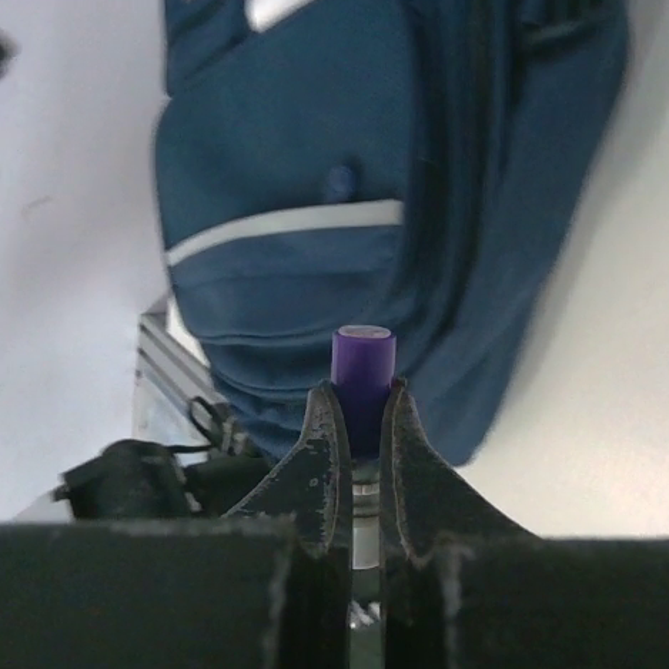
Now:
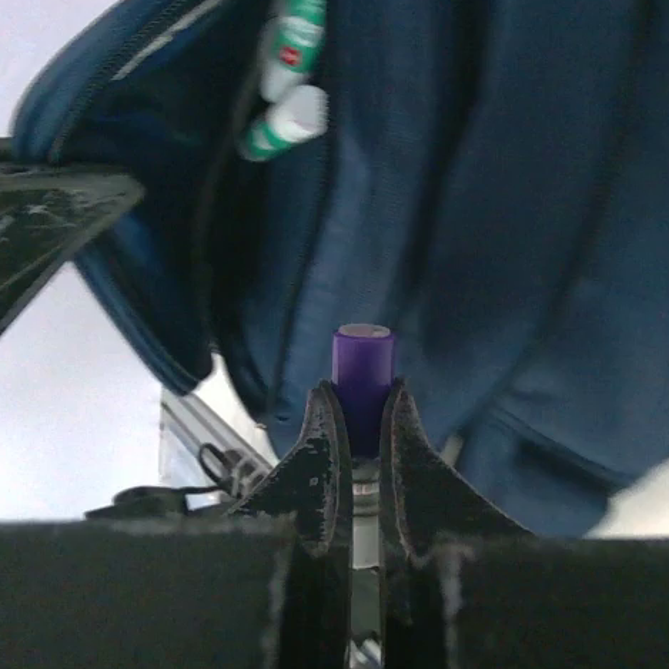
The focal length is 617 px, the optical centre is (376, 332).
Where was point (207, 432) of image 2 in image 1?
[189, 380]
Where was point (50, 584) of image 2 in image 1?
on the gripper
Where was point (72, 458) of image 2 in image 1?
[42, 405]
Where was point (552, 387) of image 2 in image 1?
moved
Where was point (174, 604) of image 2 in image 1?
on the gripper
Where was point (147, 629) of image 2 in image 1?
on the gripper
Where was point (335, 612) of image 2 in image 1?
on the gripper
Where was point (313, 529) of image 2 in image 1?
on the gripper
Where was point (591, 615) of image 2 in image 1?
on the gripper
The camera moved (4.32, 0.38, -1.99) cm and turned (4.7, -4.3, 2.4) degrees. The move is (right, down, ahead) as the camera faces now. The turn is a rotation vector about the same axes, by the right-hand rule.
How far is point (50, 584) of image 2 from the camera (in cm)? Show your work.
Same point in image 1: it moves with the camera, so can't triangulate
Depth by eye ≈ 3.2 cm
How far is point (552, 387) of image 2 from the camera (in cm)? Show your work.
Same point in image 1: it moved, so can't triangulate
Depth by eye ≈ 21.3 cm
